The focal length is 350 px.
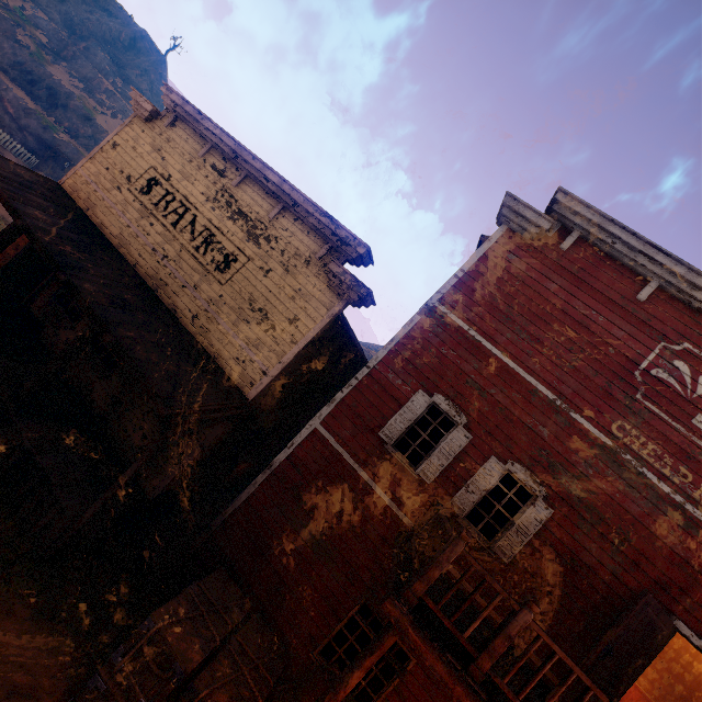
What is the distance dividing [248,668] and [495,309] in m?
8.22

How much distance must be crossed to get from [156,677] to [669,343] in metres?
10.8

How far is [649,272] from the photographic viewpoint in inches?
299

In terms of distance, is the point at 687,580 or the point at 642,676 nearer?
the point at 687,580

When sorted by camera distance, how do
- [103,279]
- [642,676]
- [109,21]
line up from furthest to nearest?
[109,21] → [642,676] → [103,279]

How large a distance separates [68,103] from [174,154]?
3723 cm

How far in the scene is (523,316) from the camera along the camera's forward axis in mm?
7945

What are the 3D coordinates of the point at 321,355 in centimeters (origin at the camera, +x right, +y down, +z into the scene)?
(-82, 14, 995)

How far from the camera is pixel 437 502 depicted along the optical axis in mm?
7078

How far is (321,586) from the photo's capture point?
730 centimetres

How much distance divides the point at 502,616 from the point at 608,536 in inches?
98.9

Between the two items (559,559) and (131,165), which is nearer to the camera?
(559,559)

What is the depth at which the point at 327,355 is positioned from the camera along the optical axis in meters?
10.2

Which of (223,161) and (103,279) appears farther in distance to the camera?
(223,161)

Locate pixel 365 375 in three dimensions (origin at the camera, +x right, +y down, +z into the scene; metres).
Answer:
(0.35, 0.58, 8.23)

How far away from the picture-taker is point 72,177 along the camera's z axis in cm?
1130

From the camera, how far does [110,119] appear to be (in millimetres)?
39594

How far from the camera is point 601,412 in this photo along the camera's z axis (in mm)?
7211

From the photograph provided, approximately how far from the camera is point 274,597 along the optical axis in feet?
24.3

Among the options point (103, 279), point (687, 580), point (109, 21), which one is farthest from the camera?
point (109, 21)

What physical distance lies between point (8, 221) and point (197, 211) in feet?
49.1

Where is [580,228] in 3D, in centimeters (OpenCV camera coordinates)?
(530, -282, 809)

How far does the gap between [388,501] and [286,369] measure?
153 inches
